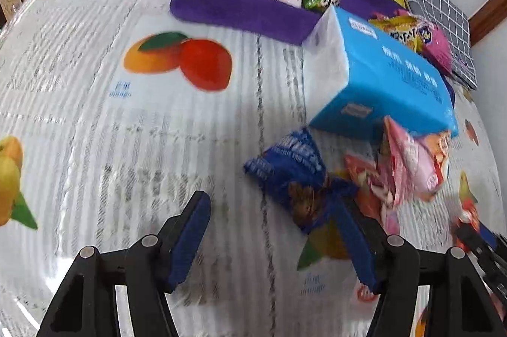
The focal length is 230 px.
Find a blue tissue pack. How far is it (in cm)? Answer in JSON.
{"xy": [362, 76], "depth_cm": 13.0}
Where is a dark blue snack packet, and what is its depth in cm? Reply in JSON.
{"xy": [291, 172], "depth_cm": 13.0}
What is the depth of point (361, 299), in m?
0.098
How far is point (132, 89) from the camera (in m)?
0.128
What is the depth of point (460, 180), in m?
0.237
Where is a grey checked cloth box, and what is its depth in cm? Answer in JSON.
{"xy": [427, 2], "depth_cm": 36.3}
